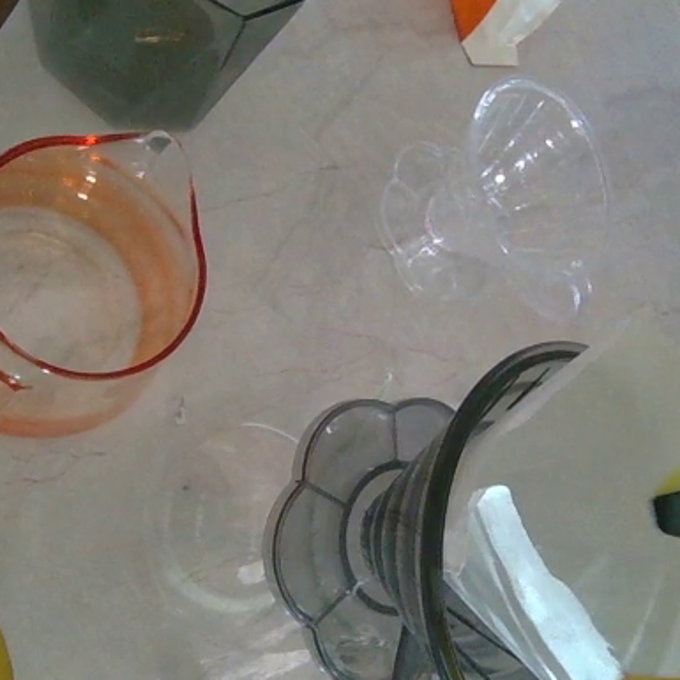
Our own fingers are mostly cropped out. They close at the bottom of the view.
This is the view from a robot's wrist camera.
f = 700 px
sideways move to the filter at (546,610): Right by 4 centimeters
the dark grey vessel at (166,25) side-to-side offset relative to the gripper: Left by 6 centimeters
end effector approach offset of the dark grey vessel at (166,25): 21 centimeters
EE-frame vertical error the dark grey vessel at (166,25): Up by 8 centimeters
jaw tips to the filter at (546,610) forward along the tool axis: 4 centimeters
